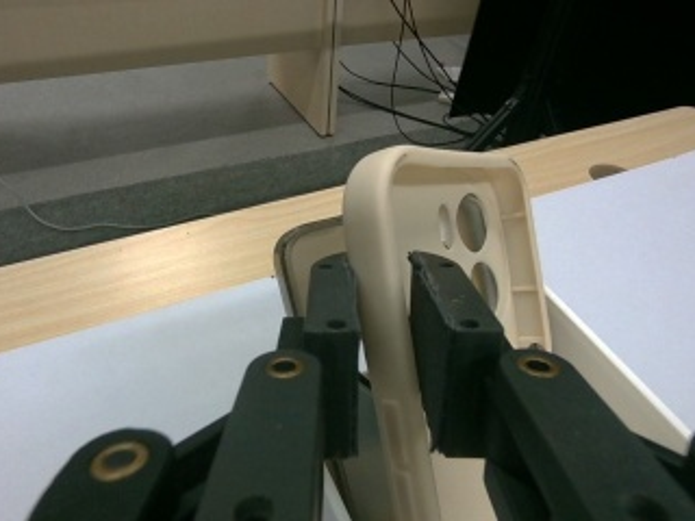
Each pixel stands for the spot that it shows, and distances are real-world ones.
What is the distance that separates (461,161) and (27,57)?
1.487 m

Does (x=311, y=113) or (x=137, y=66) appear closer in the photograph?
(x=137, y=66)

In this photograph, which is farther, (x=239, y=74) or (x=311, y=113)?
(x=239, y=74)

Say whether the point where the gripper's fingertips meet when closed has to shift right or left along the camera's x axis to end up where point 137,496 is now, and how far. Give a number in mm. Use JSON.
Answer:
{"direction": "left", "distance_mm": 31}

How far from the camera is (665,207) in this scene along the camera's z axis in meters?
0.379

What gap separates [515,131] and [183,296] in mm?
1380

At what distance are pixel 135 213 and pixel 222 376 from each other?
1293 mm

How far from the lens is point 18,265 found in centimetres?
31.3

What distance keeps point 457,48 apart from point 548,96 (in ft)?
1.807

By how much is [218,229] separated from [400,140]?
1.533 metres

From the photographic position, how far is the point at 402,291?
0.322 feet

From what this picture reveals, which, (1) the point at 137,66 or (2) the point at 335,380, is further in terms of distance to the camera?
(1) the point at 137,66

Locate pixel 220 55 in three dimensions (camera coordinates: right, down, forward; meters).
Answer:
(-0.389, -0.629, 1.435)

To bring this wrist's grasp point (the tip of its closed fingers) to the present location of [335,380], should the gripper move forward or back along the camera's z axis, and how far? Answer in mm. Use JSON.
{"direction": "back", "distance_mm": 36}

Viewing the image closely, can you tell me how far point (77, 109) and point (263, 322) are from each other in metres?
1.974

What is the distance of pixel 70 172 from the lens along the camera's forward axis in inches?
60.06

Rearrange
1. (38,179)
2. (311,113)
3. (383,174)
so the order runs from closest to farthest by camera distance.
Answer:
(383,174)
(38,179)
(311,113)

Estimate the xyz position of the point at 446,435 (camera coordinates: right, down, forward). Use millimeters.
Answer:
(17, 29, 79)

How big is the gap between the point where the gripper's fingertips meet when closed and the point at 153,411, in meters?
0.161

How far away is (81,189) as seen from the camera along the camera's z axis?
145.8 cm

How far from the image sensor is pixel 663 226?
0.361 meters

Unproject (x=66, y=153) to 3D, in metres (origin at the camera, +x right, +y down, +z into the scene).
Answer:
(-0.967, -0.370, 1.602)

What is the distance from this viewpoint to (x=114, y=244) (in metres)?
0.334

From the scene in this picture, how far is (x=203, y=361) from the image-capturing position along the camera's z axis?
24.5cm

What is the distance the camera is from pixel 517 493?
66mm

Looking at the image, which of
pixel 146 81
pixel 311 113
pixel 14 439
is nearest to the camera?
pixel 14 439

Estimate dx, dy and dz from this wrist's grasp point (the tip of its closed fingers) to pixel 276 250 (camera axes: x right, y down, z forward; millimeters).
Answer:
(-28, -10, 18)
